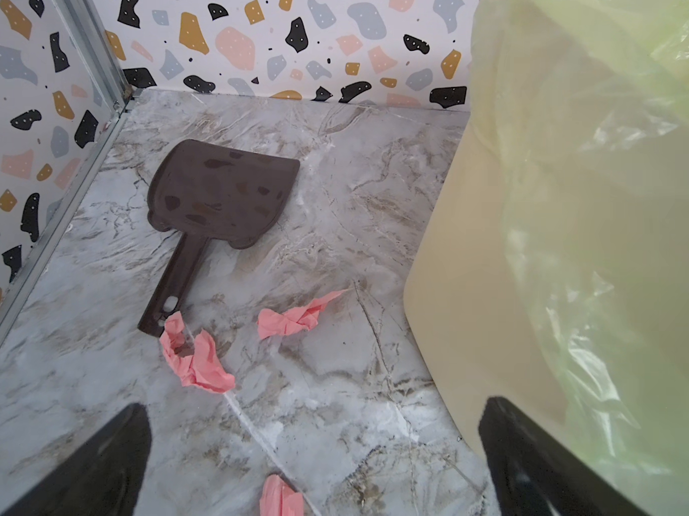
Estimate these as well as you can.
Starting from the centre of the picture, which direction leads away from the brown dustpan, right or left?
right
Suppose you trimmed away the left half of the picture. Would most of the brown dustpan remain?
no
